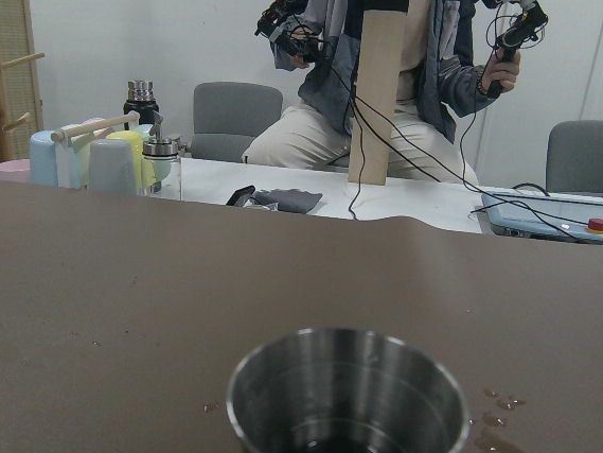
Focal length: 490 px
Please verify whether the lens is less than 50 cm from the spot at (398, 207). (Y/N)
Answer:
N
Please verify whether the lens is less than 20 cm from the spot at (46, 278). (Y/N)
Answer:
N
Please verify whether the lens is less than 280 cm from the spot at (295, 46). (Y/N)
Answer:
Y
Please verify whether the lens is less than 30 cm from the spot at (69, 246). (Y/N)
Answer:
N
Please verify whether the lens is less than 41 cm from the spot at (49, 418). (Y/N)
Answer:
Y
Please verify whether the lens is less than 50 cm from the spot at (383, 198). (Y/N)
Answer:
N
